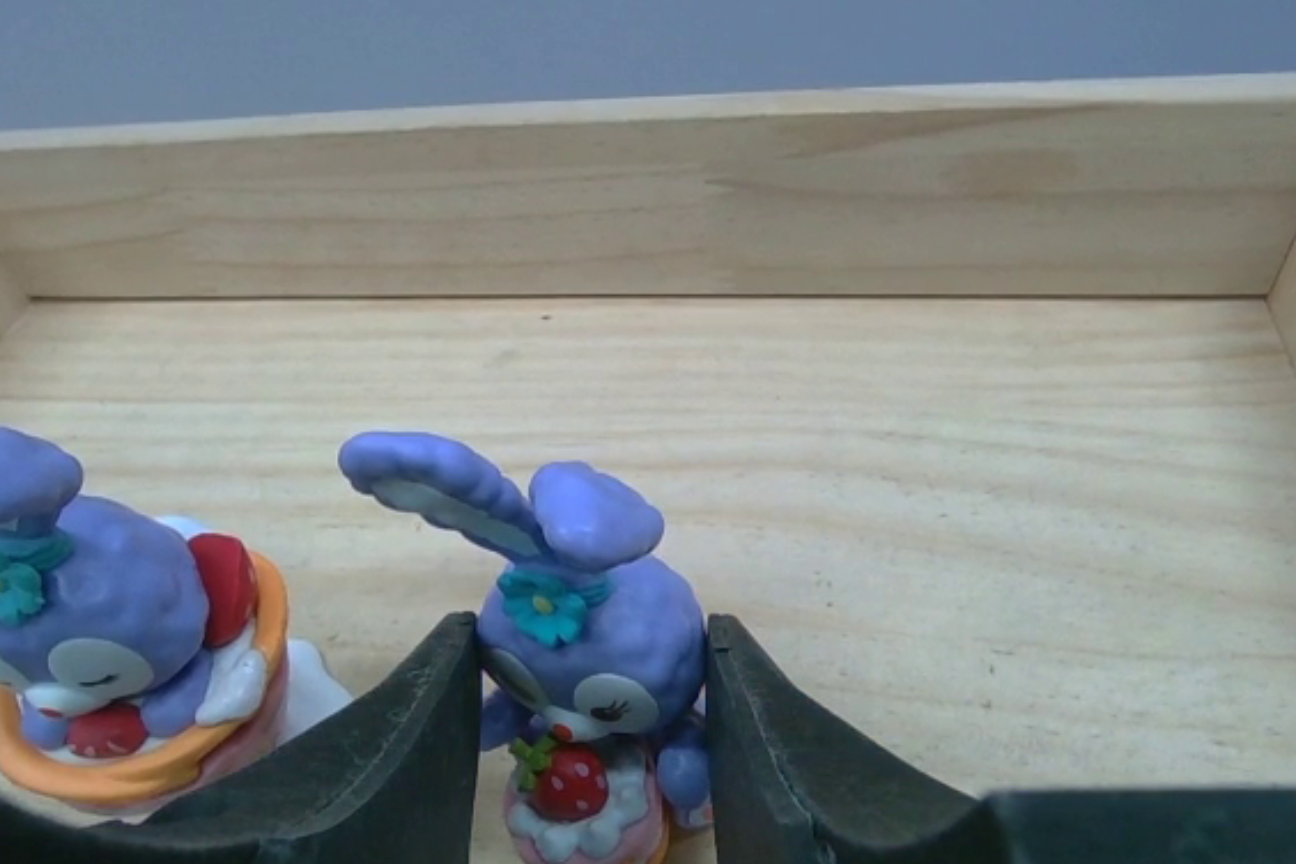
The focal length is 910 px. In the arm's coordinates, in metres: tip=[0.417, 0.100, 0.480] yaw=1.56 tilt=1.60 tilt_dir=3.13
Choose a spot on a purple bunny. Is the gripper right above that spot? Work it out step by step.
Purple bunny: pixel (589, 623)
Going straight down, the gripper lands at: (596, 638)
Error right in the image: about 0.002 m
Error up in the image: about -0.010 m
Image right, in the arm's axes = (cos(yaw), sin(yaw)) = (cos(1.56), sin(1.56)) = (0.011, 1.000)
Image up, in the arm's axes = (-sin(yaw), cos(yaw)) = (-1.000, 0.011)
Move = error right * image right + error up * image up = 0.002 * (0.011, 1.000) + (-0.010) * (-1.000, 0.011) = (0.010, 0.002) m
Goal = tip + move = (0.417, 0.100) + (0.010, 0.002) = (0.427, 0.102) m
Distance to move = sqrt(0.010^2 + 0.002^2) = 0.010 m
Lined up (within 0.02 m)? 0.010 < 0.02, so yes
